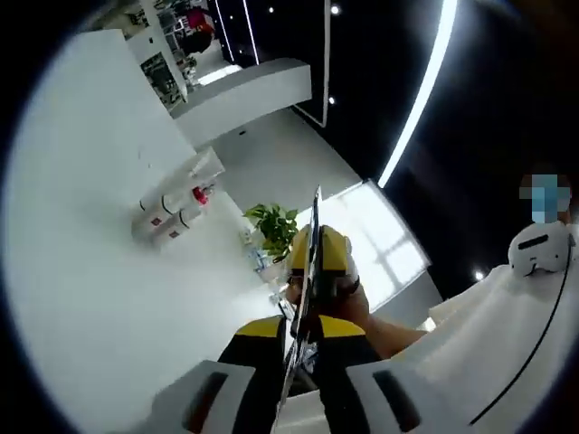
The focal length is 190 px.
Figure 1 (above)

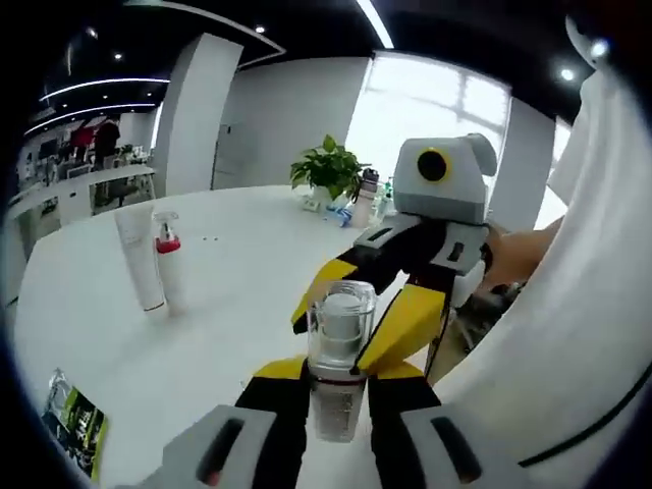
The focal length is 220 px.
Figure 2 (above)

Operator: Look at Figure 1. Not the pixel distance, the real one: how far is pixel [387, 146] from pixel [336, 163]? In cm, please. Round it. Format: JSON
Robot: {"estimate_cm": 93}
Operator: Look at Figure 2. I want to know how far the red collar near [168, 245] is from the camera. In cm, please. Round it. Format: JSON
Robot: {"estimate_cm": 23}
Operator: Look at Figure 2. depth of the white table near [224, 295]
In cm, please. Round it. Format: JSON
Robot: {"estimate_cm": 36}
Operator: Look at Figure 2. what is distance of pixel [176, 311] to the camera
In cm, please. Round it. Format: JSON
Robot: {"estimate_cm": 28}
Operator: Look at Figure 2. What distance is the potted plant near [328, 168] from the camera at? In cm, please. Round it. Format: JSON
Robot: {"estimate_cm": 93}
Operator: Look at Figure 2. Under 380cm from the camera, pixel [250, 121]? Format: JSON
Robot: {"estimate": true}
